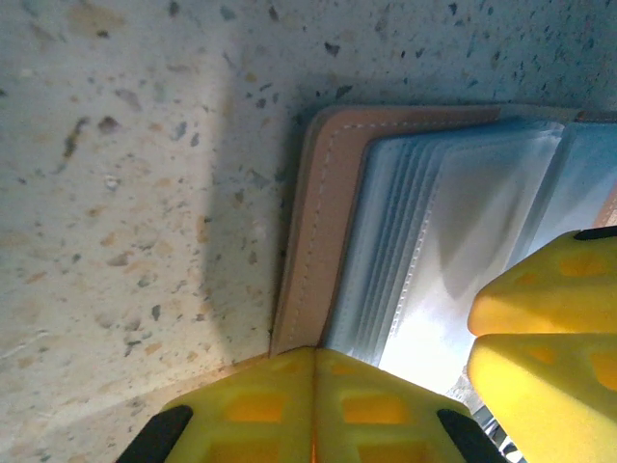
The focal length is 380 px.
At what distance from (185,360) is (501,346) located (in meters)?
0.07

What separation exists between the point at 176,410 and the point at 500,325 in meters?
0.09

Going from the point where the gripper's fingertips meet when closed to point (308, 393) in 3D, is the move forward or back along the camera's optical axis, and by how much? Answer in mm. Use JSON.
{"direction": "back", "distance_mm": 25}

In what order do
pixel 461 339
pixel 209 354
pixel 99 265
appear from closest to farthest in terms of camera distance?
pixel 99 265
pixel 209 354
pixel 461 339

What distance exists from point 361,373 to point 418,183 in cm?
3.9

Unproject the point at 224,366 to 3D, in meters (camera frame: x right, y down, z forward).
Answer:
(-0.018, 0.029, 0.080)

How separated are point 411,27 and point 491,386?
81mm

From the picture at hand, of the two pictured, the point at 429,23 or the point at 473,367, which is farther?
the point at 473,367

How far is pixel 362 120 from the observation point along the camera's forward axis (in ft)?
0.21

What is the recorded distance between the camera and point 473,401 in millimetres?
234

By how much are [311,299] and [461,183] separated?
4.0 cm

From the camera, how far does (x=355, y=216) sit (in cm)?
7.3

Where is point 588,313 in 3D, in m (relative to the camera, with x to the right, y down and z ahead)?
(0.071, 0.021, 0.095)

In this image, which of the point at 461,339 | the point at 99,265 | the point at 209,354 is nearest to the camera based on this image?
the point at 99,265

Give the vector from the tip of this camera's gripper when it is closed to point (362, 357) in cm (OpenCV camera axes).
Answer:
(1.2, -0.3, 0.0)

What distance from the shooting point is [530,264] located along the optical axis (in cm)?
10.5

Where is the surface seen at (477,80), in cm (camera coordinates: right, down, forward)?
(4.1, -3.6, 8.9)

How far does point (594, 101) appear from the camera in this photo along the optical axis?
0.14 metres

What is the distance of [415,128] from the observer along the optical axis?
0.239 feet

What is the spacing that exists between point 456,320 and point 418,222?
56 mm

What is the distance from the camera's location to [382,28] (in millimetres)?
65

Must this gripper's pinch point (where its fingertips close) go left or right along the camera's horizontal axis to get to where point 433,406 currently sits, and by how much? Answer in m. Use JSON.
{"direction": "right", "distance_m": 0.020}

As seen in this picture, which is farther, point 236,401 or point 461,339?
point 461,339

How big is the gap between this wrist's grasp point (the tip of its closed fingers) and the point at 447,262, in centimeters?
4.3

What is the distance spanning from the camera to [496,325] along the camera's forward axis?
105 mm

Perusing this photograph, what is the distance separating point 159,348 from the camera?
0.07m

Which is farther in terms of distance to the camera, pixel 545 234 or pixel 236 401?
pixel 545 234
